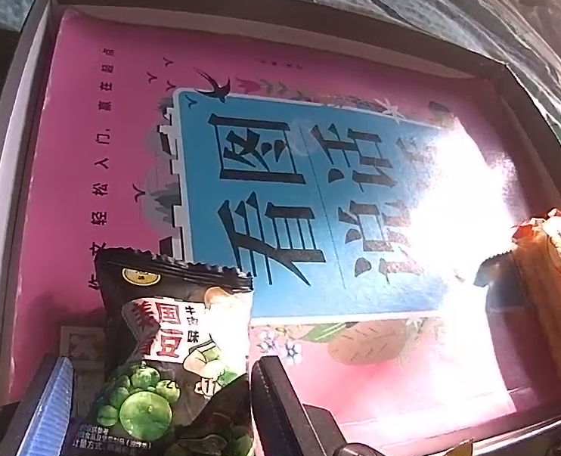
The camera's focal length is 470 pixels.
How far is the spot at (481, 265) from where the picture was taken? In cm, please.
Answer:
~21.1 centimetres
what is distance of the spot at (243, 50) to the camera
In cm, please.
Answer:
~24.0 centimetres
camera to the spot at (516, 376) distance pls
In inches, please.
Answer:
~7.2 inches
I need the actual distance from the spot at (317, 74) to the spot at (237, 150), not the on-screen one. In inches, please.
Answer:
~3.3 inches
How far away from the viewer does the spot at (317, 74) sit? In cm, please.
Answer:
~25.0 centimetres
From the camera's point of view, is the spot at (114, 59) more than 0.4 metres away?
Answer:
no
